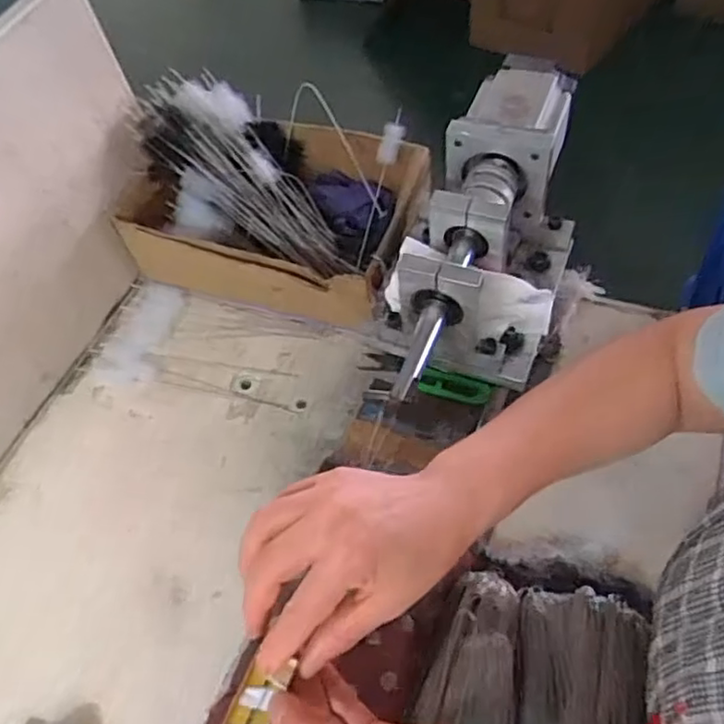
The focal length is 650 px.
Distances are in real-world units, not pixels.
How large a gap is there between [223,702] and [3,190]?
0.45 meters

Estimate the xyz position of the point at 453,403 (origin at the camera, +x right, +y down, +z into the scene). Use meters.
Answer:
(0.078, 0.035, 0.551)

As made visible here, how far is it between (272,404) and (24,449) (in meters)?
0.24

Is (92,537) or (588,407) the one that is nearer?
(588,407)

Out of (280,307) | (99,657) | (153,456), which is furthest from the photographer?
(280,307)

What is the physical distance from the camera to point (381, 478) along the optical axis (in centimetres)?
36.8

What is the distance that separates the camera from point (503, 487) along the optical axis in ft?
1.22

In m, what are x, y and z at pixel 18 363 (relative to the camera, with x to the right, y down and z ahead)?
(-0.319, 0.001, 0.601)

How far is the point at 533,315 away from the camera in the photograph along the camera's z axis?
0.53 m

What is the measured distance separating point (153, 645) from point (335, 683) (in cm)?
21.3

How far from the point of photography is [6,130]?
0.55 meters

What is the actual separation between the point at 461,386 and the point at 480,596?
0.579 feet

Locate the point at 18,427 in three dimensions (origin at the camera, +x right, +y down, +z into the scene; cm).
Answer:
(-33.2, 6.3, 62.5)

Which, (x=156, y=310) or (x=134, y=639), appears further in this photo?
(x=156, y=310)

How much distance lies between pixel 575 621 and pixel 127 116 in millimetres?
611

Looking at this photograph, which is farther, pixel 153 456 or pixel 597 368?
pixel 153 456

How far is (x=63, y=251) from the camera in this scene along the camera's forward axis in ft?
2.03

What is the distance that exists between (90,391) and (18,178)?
0.21m

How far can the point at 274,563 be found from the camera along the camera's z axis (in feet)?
1.12

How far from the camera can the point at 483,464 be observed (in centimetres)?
37.6

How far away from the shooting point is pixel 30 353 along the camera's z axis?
619 mm

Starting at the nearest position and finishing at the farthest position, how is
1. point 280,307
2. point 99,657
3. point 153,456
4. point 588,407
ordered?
point 588,407, point 99,657, point 153,456, point 280,307

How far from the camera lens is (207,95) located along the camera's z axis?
0.68m
